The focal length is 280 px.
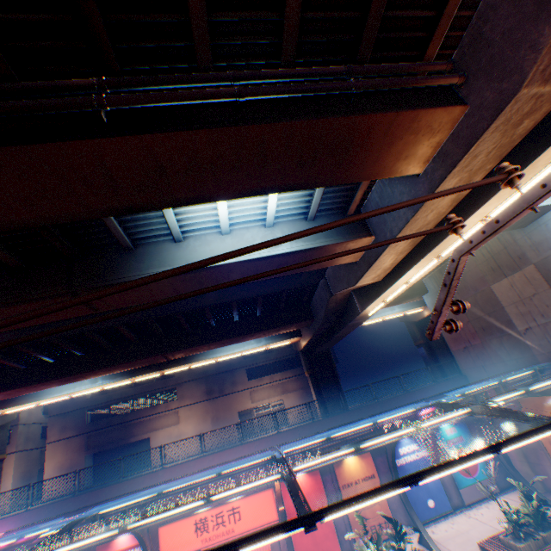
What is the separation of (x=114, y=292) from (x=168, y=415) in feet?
138

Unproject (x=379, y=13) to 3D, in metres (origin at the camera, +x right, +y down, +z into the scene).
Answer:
(2.09, -5.29, 5.55)

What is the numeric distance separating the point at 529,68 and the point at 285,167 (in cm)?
498

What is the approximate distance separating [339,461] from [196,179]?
63.0 feet

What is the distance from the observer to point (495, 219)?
6.40 feet

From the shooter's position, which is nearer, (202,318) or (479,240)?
(479,240)

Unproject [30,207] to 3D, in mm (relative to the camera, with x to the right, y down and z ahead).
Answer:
(-5254, -1468, 5910)

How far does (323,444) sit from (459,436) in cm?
988

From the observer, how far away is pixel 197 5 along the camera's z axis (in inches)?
188

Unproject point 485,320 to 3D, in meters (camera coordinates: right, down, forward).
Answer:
(14.17, 3.06, 18.62)

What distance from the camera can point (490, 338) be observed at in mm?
18516

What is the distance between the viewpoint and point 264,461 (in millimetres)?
11836

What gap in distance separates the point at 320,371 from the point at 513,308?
58.2 feet

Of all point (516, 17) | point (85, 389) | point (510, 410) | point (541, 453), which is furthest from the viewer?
point (85, 389)

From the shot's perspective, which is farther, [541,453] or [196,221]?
[541,453]

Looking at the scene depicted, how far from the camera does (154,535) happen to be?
51.1ft

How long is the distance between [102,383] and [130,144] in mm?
24005

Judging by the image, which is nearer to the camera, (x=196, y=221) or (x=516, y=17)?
(x=516, y=17)

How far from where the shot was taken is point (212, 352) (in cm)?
2477

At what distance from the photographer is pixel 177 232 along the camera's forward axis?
9.88 meters

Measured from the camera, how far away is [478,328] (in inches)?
758

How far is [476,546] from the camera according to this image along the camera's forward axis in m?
13.9

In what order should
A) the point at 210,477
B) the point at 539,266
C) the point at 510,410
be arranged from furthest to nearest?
the point at 539,266
the point at 210,477
the point at 510,410
